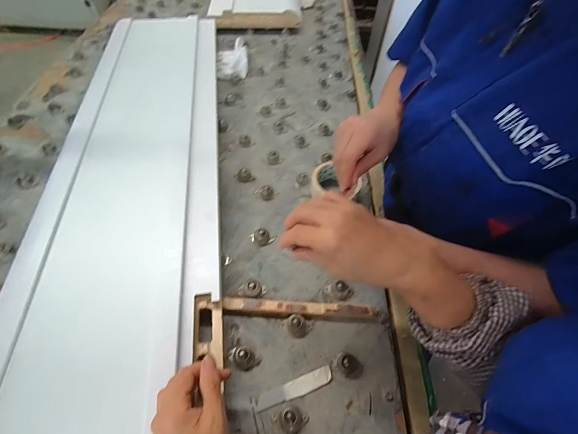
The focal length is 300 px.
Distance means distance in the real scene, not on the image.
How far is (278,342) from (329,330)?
0.251 feet

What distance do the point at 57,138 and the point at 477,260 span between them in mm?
814

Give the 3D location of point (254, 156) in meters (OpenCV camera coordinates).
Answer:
(-0.074, -0.129, 0.638)

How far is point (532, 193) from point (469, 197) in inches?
2.09

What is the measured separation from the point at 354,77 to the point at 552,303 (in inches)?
29.58

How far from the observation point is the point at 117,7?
1.013m

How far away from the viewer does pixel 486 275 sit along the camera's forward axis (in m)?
0.311

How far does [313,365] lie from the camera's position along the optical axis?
1.356 feet

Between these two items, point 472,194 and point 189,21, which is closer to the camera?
point 472,194

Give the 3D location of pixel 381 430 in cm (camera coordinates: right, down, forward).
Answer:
(11.5, 26.6, 37.0)

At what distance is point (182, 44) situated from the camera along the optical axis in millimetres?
784

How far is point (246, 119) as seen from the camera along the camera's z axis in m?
0.718

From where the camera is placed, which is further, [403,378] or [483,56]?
[403,378]

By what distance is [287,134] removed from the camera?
2.287 feet

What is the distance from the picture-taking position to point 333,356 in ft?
1.371

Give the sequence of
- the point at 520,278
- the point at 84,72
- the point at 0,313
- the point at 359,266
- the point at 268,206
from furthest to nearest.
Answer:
the point at 84,72 → the point at 268,206 → the point at 0,313 → the point at 520,278 → the point at 359,266

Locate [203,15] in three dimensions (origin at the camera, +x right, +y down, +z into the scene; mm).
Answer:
(-264, -624, 920)

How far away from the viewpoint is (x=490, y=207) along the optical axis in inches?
11.95

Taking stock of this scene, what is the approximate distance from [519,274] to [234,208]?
442 millimetres

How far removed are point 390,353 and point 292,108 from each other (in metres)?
0.581

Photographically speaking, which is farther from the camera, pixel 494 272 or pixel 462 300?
pixel 494 272

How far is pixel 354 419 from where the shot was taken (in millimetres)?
377

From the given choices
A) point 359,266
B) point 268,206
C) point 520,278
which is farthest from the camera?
point 268,206
